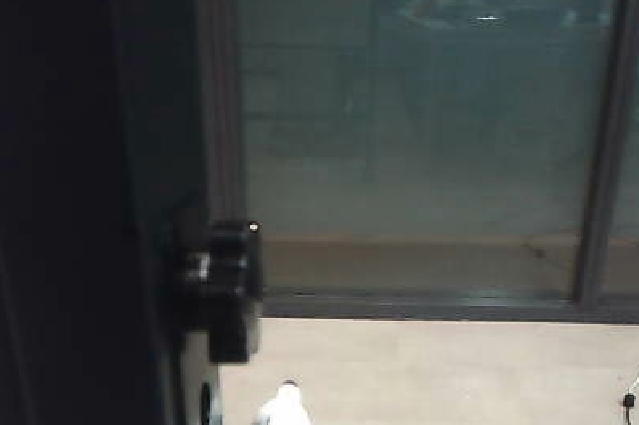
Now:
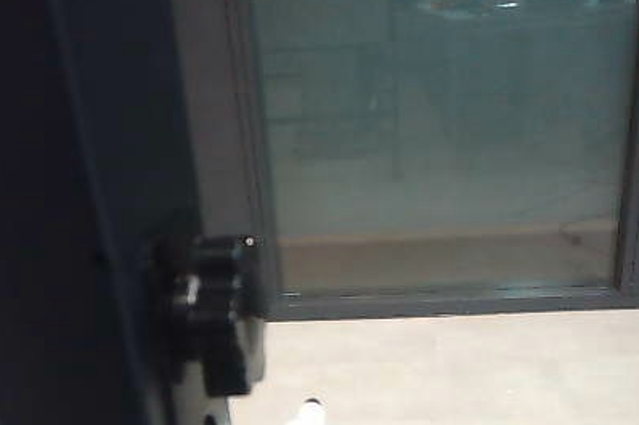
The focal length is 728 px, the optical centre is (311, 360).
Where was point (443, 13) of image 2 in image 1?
[423, 22]
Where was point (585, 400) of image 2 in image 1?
[539, 409]
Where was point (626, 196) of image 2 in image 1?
[590, 213]
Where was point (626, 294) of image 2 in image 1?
[585, 308]
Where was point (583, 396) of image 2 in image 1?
[538, 406]
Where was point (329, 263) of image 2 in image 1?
[298, 261]
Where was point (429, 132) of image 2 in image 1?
[403, 138]
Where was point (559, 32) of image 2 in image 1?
[534, 49]
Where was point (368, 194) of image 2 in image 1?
[340, 195]
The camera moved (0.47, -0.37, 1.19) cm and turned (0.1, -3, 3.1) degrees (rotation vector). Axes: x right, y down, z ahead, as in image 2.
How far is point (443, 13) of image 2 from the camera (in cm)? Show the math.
Match in image 1: (423, 22)
Lens distortion: small
Corrected for the turn = (423, 22) rotated by (-0.1, 3, -3.1) degrees = (444, 14)
Disparity in x = 444 - 443 = 1 px, too small to triangulate
Depth ≈ 186.0 cm
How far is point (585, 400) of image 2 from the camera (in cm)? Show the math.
Match in image 1: (539, 409)
Lens distortion: small
Corrected for the turn = (539, 409) rotated by (-0.1, 3, -3.1) degrees = (584, 398)
Disparity in y = 398 - 400 = -2 px, too small to triangulate
Depth ≈ 175.9 cm
